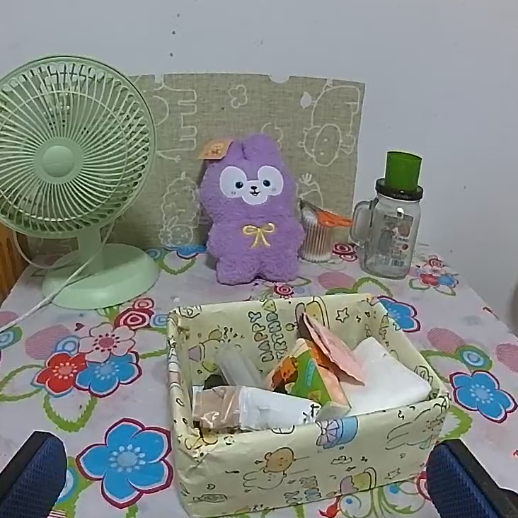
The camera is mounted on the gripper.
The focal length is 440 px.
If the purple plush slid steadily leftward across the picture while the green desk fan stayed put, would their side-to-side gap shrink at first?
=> yes
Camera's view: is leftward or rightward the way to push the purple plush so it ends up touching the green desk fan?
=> leftward
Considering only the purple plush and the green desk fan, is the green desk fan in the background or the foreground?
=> the foreground
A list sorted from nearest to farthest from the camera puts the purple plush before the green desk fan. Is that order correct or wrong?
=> wrong
